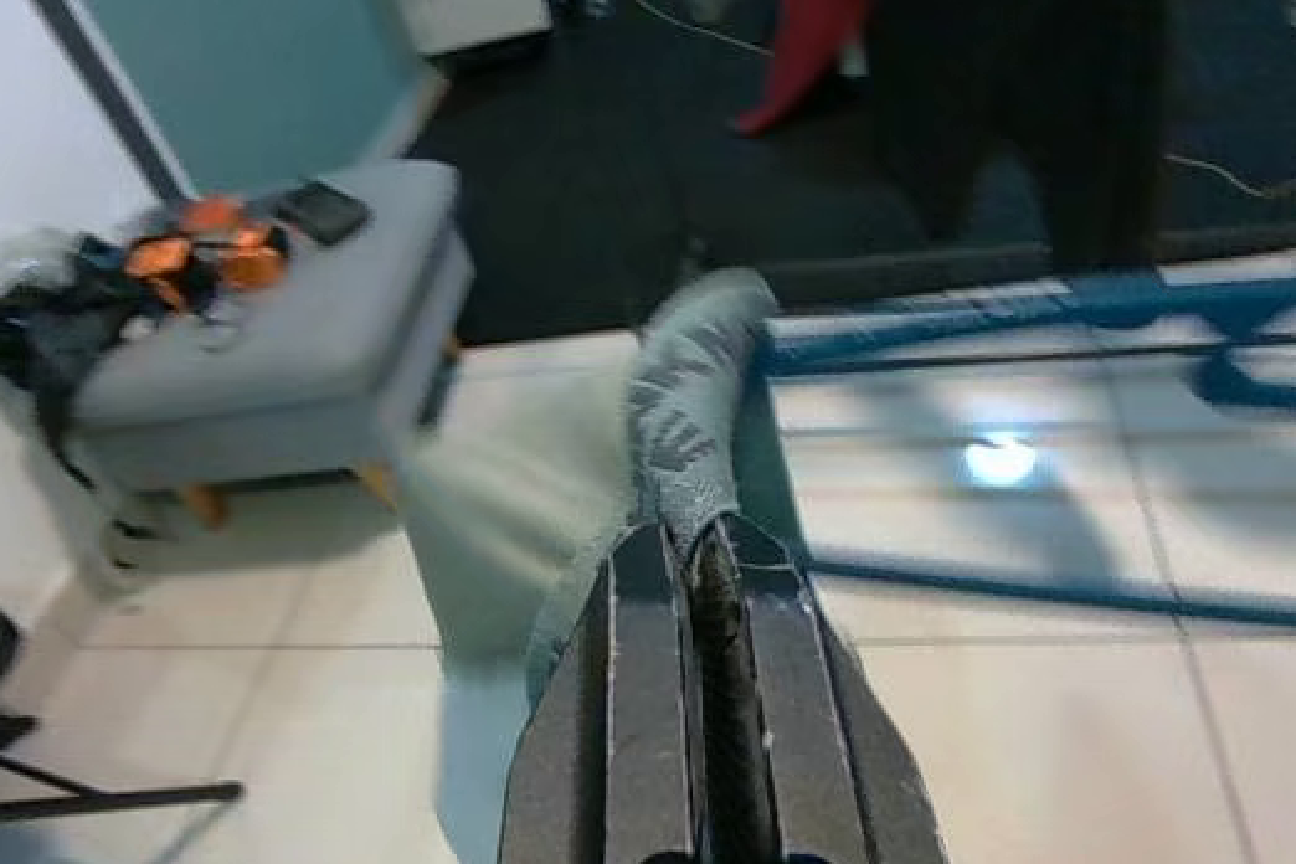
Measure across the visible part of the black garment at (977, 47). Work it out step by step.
Real span ≈ 26.2 cm
Edge pixels: (870, 47), (1163, 47)
Span in the image = 1163 − 870 = 293 px
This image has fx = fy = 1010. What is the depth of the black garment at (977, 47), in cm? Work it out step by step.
Depth = focal length × real span ÷ span in the image = 1010 × 26.2 ÷ 293 = 90.3 cm
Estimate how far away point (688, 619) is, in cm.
8.6
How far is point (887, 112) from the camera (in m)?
1.026
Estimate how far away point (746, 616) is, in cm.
8.5
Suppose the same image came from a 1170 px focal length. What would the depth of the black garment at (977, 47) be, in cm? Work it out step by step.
Depth = focal length × real span ÷ span in the image = 1170 × 26.2 ÷ 293 = 104.6 cm
